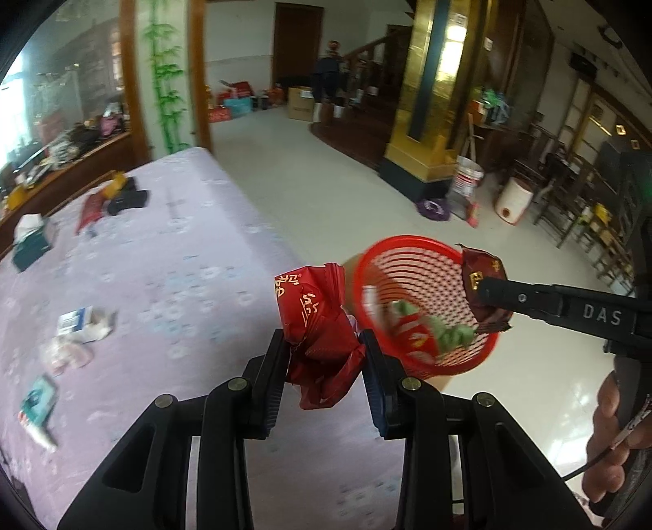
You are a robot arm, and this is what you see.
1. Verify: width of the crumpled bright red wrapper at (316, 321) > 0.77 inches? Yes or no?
yes
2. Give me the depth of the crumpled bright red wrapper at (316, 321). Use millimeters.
118 millimeters
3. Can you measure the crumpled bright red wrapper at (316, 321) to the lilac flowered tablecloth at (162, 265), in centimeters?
31.2 centimeters
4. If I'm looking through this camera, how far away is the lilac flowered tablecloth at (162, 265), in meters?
0.318 meters
